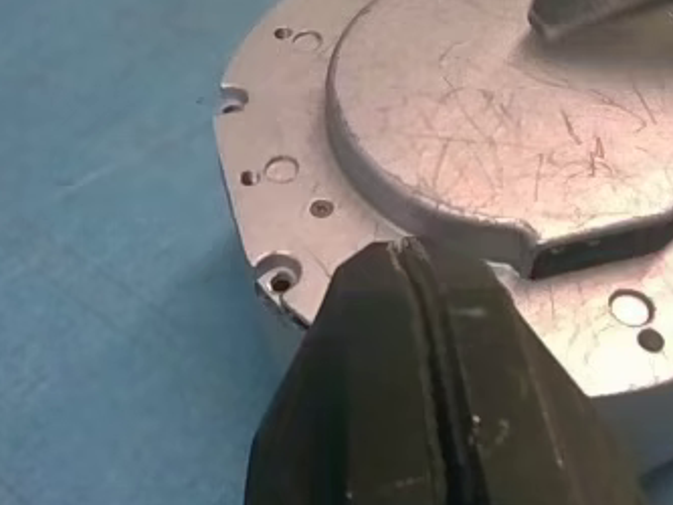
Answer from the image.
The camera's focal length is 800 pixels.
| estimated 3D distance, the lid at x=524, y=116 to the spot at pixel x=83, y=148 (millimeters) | 116 |
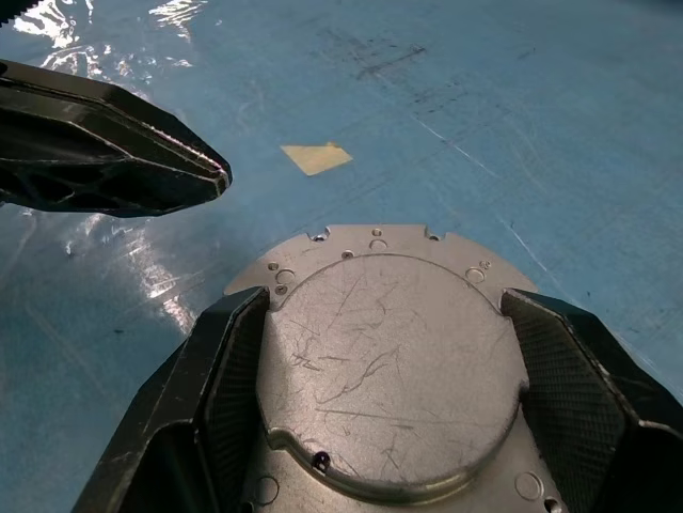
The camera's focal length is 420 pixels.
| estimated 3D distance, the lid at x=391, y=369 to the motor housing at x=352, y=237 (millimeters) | 46 |
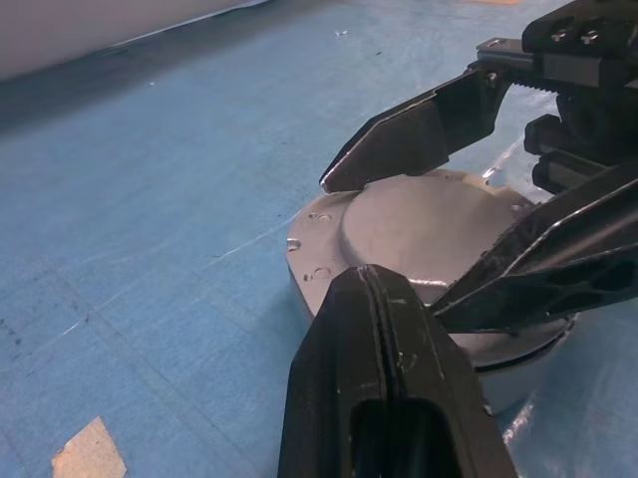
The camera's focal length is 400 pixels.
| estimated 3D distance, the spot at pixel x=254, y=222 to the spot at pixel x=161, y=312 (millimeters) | 64 |
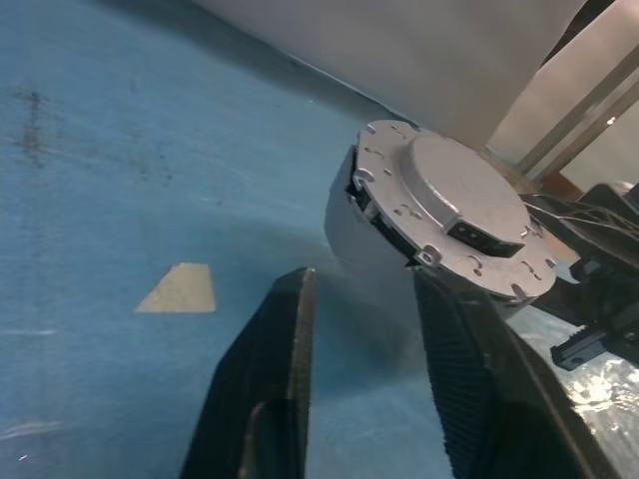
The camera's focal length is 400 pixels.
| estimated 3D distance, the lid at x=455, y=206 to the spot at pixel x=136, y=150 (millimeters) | 156 |
